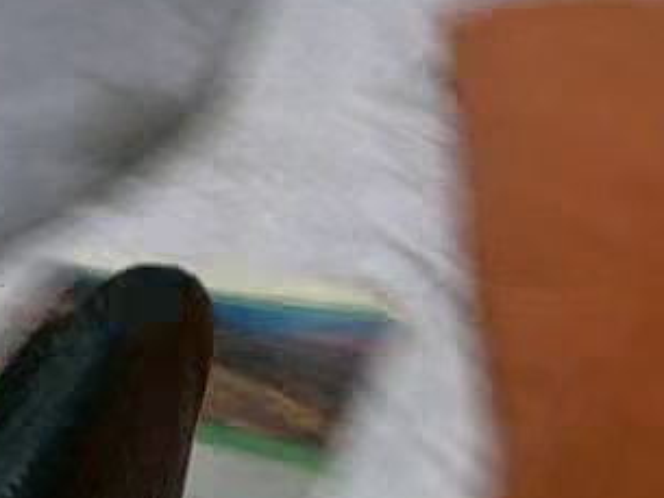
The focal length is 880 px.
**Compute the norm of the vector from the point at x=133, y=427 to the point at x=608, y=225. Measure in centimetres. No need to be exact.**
30 cm.

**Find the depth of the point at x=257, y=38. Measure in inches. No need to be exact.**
30 in.

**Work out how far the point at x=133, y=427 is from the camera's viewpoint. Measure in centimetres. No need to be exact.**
8 cm.

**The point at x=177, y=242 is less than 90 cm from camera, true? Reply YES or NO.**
YES.

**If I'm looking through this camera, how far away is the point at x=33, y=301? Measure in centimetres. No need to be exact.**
49 cm.

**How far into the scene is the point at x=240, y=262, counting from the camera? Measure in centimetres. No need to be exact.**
50 cm.

